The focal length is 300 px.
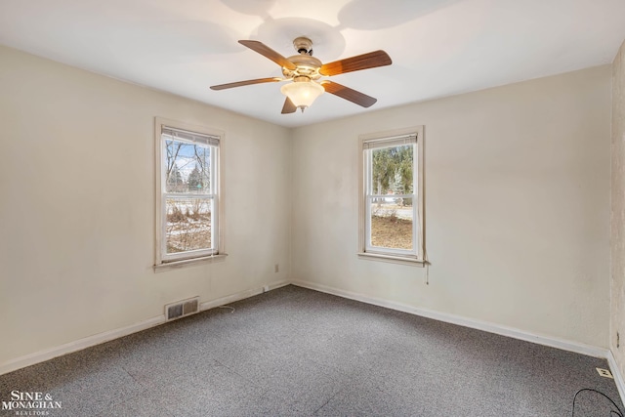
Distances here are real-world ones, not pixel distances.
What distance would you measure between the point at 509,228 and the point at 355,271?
1.86 m

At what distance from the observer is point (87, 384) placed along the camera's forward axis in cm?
215

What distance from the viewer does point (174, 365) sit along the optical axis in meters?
2.39

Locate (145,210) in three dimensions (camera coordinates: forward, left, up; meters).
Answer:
(3.08, 1.72, -0.02)

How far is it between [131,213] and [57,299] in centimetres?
92

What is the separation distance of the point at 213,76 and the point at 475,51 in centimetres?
221

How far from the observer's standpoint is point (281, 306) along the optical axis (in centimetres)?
376

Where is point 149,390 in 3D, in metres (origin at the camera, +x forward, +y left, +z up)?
(2.09, 1.13, -1.27)

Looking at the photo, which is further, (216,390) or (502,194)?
(502,194)

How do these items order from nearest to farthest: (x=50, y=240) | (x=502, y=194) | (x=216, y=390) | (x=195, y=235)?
(x=216, y=390) < (x=50, y=240) < (x=502, y=194) < (x=195, y=235)

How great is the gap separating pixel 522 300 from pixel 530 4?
8.14 feet

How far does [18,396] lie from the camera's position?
6.62 feet

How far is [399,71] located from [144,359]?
10.8 ft

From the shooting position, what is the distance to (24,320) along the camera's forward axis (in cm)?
236

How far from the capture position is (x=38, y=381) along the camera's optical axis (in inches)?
85.7

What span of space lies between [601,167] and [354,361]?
2649 mm

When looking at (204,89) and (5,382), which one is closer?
(5,382)

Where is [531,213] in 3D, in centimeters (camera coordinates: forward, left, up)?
(284, -207, -5)

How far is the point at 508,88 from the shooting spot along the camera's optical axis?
293 centimetres

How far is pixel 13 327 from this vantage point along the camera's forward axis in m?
2.31

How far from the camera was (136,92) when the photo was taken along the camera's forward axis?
9.81 feet

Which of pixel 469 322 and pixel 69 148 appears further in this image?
pixel 469 322

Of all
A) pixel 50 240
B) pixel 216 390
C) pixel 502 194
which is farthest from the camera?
pixel 502 194
